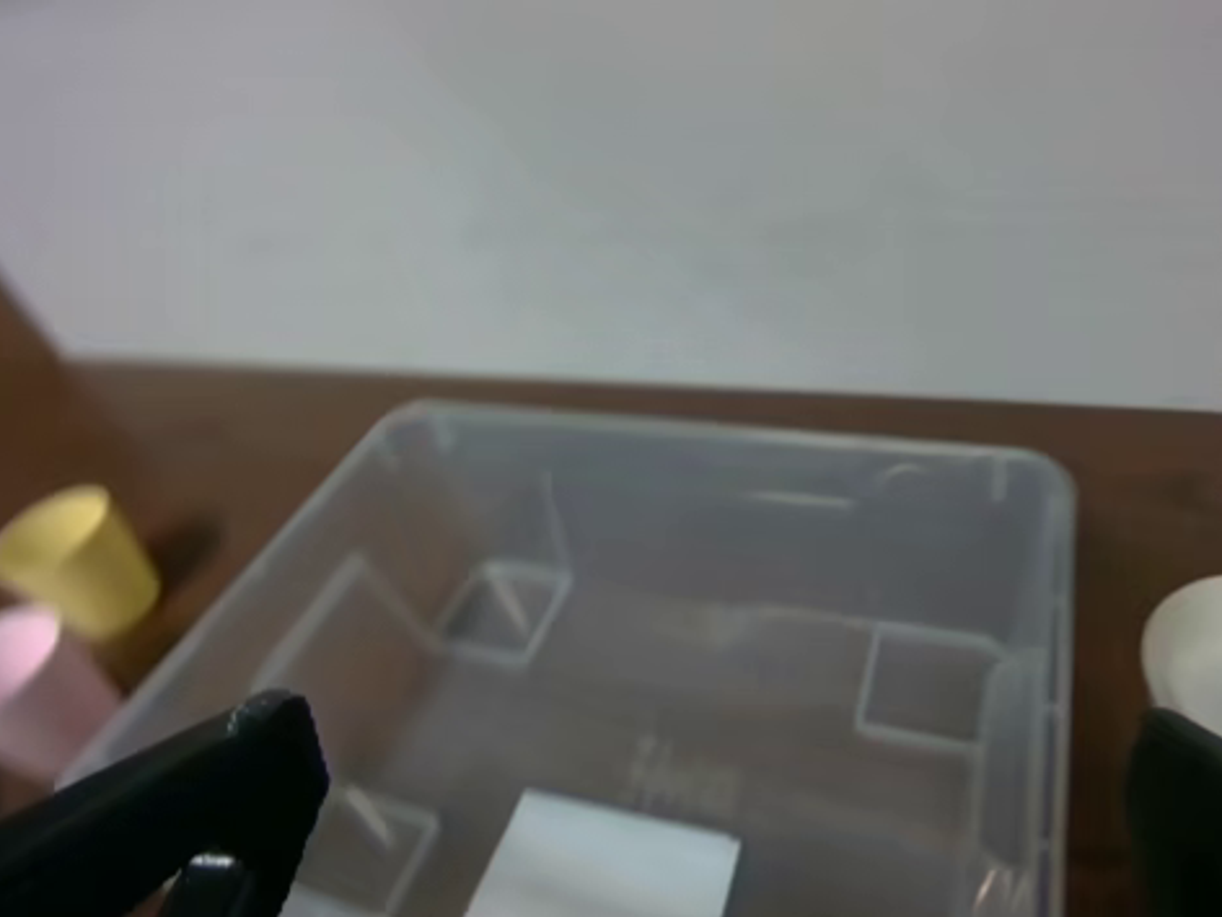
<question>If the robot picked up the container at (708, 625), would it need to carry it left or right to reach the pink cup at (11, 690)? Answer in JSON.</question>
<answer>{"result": "left"}</answer>
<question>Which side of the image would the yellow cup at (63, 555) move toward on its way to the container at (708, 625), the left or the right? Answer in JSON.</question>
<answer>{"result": "right"}</answer>
